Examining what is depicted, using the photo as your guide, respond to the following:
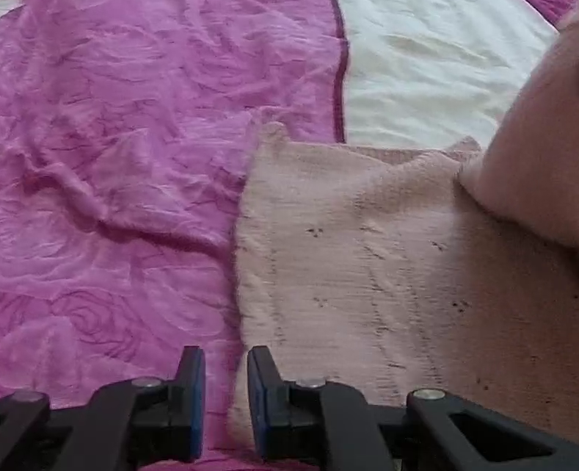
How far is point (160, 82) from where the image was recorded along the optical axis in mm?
408

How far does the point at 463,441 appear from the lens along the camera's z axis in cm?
7.9

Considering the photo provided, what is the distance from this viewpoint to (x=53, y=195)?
334 mm

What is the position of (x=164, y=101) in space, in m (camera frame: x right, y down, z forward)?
(-0.093, -0.101, 0.395)

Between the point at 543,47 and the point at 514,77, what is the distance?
124 millimetres

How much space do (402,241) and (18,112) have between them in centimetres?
31.2

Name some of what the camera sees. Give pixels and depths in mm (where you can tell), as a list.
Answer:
- bedspread (66, 184): 332 mm
- pink cable-knit sweater (420, 287)

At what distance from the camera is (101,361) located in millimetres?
243

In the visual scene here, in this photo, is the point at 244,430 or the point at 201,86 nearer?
the point at 244,430

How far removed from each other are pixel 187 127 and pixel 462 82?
265 millimetres

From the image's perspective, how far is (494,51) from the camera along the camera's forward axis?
543 mm

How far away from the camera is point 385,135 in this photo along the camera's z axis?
423 millimetres

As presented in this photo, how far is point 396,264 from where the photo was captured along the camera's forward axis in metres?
0.300

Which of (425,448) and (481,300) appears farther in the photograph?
(481,300)

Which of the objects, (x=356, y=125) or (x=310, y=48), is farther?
(x=310, y=48)

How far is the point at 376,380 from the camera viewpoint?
0.235 m

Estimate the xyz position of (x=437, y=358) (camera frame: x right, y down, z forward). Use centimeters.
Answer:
(7.2, 5.8, 25.1)

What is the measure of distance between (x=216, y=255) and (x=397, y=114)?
21.8 centimetres
